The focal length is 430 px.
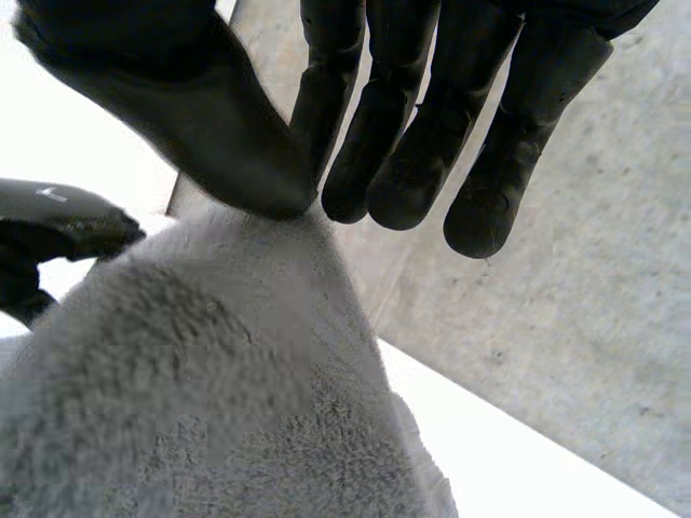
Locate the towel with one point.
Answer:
(216,389)

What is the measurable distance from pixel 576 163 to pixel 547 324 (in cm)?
24.5

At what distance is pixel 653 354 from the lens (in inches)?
22.99

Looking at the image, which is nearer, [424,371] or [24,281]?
[24,281]

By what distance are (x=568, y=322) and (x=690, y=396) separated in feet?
0.561

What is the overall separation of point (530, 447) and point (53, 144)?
3.043ft

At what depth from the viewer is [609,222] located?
609mm

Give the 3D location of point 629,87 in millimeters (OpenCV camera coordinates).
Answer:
(409, -238, 597)

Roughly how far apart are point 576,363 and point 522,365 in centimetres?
7.6

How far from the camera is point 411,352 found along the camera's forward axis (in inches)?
29.14

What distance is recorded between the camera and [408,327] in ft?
2.441

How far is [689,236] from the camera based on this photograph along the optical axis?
567mm

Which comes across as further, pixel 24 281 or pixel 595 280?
pixel 595 280

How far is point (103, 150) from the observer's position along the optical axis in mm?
826

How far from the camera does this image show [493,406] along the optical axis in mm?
676

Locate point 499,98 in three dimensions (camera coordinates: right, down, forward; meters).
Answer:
(0.252, -0.251, 0.677)

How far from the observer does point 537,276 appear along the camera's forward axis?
65.2 centimetres
